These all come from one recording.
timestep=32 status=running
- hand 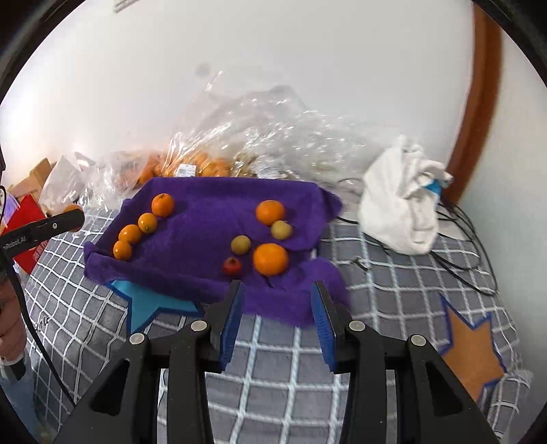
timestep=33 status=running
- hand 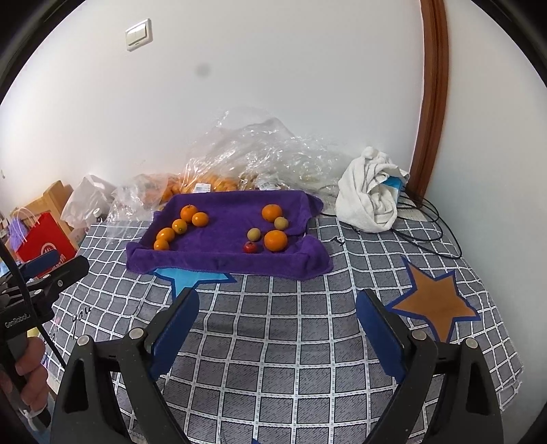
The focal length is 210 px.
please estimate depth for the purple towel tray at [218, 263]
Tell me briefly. I'd estimate 33.2 centimeters.
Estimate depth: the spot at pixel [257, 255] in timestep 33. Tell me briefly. The spot at pixel [257, 255] in timestep 33 sits about 32.2 centimeters away.
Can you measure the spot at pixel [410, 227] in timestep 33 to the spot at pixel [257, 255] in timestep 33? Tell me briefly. About 34.3 centimeters, straight-line.
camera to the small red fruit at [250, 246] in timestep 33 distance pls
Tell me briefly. 35.9 centimeters or so.
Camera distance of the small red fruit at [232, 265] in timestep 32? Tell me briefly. Roughly 23.9 centimeters.
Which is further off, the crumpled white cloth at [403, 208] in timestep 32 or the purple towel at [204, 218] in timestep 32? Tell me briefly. Probably the purple towel.
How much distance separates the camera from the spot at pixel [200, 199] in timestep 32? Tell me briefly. 35.7 centimeters, roughly.
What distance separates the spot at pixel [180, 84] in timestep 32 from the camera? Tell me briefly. Close to 34.6 centimeters.
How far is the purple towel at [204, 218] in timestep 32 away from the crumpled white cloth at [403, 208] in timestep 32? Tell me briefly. Straight line: 29.5 centimeters.
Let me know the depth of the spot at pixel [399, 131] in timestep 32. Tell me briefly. The camera is 37.7 centimeters from the spot at pixel [399, 131] in timestep 32.
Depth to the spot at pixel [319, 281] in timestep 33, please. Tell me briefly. 32.1 centimeters.
